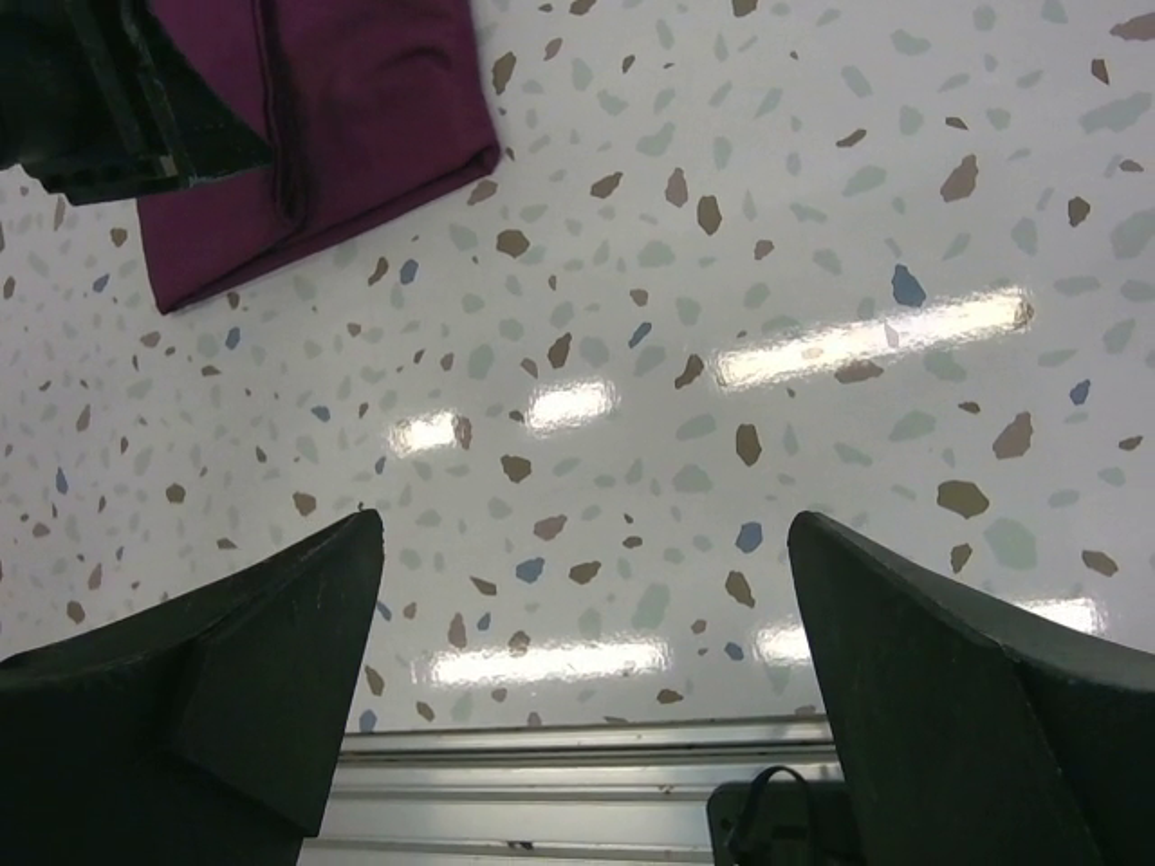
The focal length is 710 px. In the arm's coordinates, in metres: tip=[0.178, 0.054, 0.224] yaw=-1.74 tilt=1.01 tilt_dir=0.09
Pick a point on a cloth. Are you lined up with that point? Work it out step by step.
Cloth: pixel (358, 89)
Spot straight below the gripper: (756, 514)
Error right in the picture ≈ -0.220 m
Error up in the picture ≈ 0.251 m
Picture right, in the arm's axes = (cos(yaw), sin(yaw)) = (cos(-1.74), sin(-1.74)) = (-0.168, -0.986)
Picture up, in the arm's axes = (-sin(yaw), cos(yaw)) = (0.986, -0.168)
Move = error right × picture right + error up × picture up = -0.220 × (-0.168, -0.986) + 0.251 × (0.986, -0.168) = (0.284, 0.175) m
Goal = tip + move = (0.178, 0.054) + (0.284, 0.175) = (0.462, 0.229) m
Distance to move = √(0.284² + 0.175²) = 0.334 m
Lined up (within 0.02 m)? 0.334 ≥ 0.02, so no
